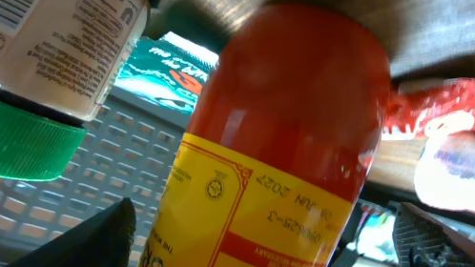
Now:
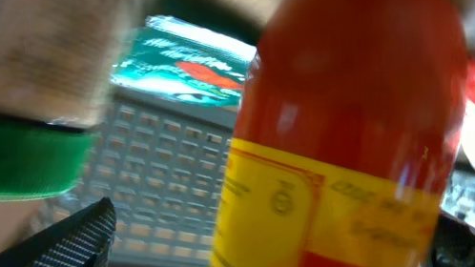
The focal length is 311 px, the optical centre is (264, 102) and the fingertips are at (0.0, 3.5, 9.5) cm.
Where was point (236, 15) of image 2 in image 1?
[223, 36]
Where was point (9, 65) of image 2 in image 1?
[40, 56]
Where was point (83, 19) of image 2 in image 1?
[110, 25]
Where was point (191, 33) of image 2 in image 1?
[189, 48]
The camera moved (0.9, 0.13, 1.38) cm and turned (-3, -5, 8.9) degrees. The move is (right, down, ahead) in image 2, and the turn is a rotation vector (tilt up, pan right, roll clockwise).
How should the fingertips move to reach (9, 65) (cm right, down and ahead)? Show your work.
Match in image 1: (40, 56)
Lens distortion: small
Corrected for the turn = (40, 56) rotated by (3, 5, -8.9) degrees = (72, 74)
Shift in x = 72 − 9 = 63 px
Pixels from centre = 72 − 264 = -192 px
Depth = (focal length × move right − pixels from centre × move ahead) / shift = (311 × 0.9 − (-192) × 1.38) / 63 = (279.9 − (-264.96)) / 63 = 544.86 / 63 = 8.6 cm
Right of the camera = (x − centre x) × depth / focal length = (9 − 264) × 8.6 / 311 = -7.1 cm
Down from the camera = (y − centre y) × depth / focal length = (65 − 102) × 8.6 / 311 = -1.0 cm
From the fingertips = (right, down, depth) − fingertips = (-7.1, -1.0, 8.6) − (0.0, 3.5, 9.5) = (-7.1, -4.5, -0.9) cm
Between the fingers? no
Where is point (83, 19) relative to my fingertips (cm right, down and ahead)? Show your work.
Match in image 1: (110, 25)
Lens distortion: small
Corrected for the turn = (110, 25) rotated by (3, 5, -8.9) degrees = (130, 33)
Shift in x = 130 − 83 = 47 px
Pixels from centre = 130 − 264 = -134 px
Depth = (focal length × move right − pixels from centre × move ahead) / shift = (311 × 0.9 − (-134) × 1.38) / 47 = (279.9 − (-184.92)) / 47 = 464.82 / 47 = 9.9 cm
Right of the camera = (x − centre x) × depth / focal length = (83 − 264) × 9.9 / 311 = -5.8 cm
Down from the camera = (y − centre y) × depth / focal length = (19 − 102) × 9.9 / 311 = -2.6 cm
From the fingertips = (right, down, depth) − fingertips = (-5.8, -2.6, 9.9) − (0.0, 3.5, 9.5) = (-5.8, -6.1, 0.4) cm
Between the fingers? no
